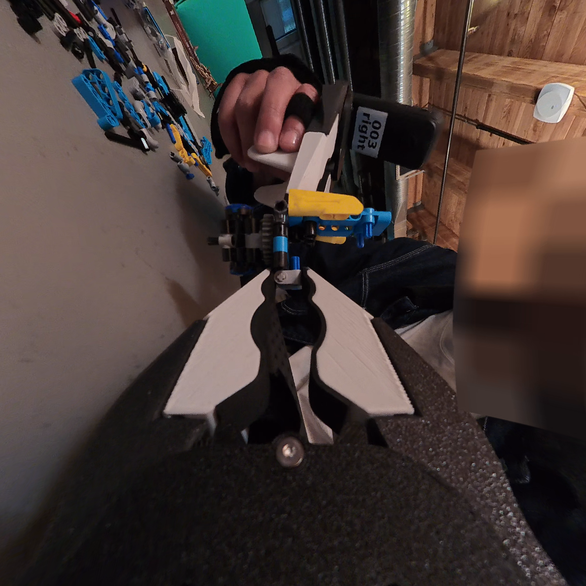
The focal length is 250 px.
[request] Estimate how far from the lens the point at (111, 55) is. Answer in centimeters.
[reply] 23.7
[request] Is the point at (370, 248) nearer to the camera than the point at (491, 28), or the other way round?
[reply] point at (370, 248)
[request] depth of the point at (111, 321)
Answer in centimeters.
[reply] 12.4
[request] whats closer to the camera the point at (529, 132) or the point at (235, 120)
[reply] point at (235, 120)
